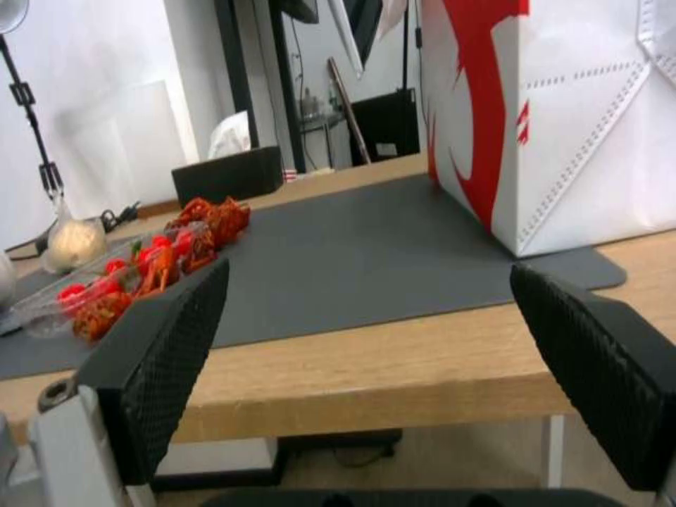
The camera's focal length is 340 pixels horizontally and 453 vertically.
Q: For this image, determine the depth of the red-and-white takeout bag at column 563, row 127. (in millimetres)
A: About 243 mm
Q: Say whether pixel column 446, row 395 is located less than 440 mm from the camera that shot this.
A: Yes
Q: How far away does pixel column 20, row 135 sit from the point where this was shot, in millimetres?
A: About 940 mm
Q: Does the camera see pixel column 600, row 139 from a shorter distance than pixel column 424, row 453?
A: Yes
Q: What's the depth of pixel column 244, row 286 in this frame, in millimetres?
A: About 350 mm
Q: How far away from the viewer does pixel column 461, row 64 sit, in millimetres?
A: About 313 mm
